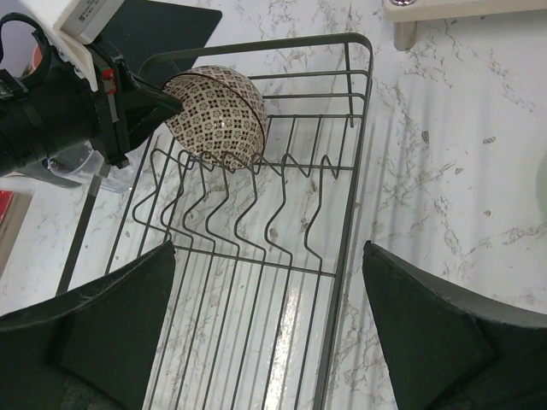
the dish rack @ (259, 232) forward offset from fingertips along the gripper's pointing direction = 14.1 cm
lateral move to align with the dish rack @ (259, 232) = 1.1 cm to the left
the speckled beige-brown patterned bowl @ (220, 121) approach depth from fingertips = 19.6 cm
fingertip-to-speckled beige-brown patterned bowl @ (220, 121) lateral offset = 4.7 cm to the left
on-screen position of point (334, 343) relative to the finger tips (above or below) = below
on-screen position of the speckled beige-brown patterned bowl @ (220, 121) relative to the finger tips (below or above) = above
